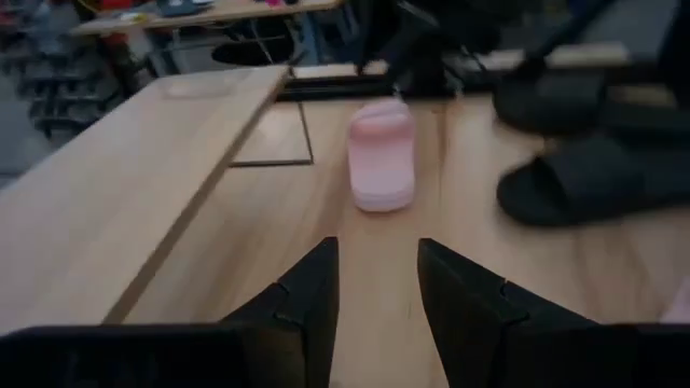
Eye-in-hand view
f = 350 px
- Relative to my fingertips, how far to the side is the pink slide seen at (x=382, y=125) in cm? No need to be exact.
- Right by 4 cm
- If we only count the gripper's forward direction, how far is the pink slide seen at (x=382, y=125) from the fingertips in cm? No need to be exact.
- 40 cm
